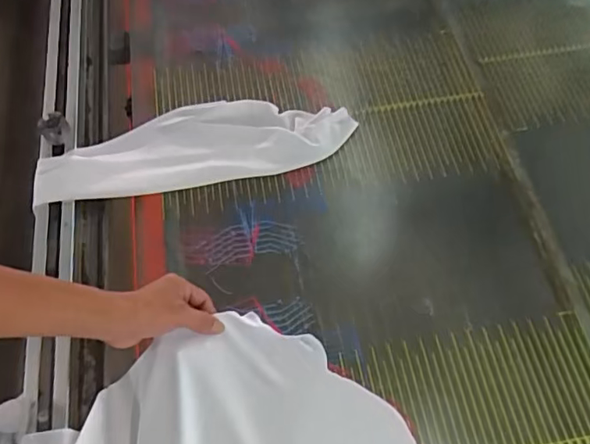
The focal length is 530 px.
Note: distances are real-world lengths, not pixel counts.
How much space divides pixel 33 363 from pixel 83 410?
0.263 ft

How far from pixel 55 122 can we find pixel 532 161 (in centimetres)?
68.7

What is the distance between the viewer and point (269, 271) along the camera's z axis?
68.6 centimetres

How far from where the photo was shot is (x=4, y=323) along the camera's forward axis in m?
0.489

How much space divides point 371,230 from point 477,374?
0.219 metres

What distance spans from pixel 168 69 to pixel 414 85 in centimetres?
40.6

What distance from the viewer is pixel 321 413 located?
607 mm

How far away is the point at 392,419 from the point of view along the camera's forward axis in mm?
599

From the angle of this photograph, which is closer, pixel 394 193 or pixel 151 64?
pixel 394 193

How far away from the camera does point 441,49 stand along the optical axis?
90.5 cm

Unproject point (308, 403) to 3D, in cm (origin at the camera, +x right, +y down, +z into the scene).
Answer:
(1.6, 20.9, 61.1)

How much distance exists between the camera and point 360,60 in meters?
0.872

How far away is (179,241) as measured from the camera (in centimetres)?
71.5

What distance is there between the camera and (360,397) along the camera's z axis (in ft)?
2.008

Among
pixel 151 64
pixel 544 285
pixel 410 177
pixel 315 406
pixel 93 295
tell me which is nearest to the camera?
pixel 93 295

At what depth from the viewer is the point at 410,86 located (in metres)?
0.873

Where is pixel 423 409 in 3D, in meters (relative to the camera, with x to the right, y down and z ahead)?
(0.147, 0.215, 0.608)

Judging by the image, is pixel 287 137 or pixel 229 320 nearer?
pixel 229 320

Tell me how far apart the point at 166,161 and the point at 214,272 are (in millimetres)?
183

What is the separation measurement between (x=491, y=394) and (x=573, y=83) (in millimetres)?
545

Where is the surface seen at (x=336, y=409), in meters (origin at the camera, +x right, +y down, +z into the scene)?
(0.048, 0.215, 0.608)

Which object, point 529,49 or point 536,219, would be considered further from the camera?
point 529,49

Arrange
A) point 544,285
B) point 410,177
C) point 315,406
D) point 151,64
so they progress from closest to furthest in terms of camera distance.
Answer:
point 315,406, point 544,285, point 410,177, point 151,64
